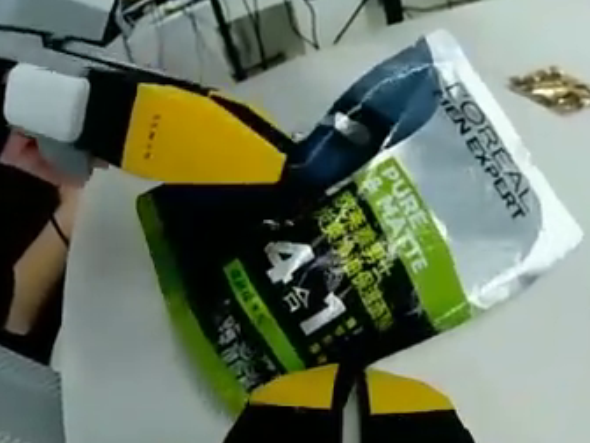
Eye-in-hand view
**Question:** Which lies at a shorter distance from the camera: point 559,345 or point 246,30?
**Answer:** point 559,345

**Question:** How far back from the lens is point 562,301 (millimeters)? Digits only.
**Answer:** 112

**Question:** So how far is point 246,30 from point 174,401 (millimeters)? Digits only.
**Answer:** 1777

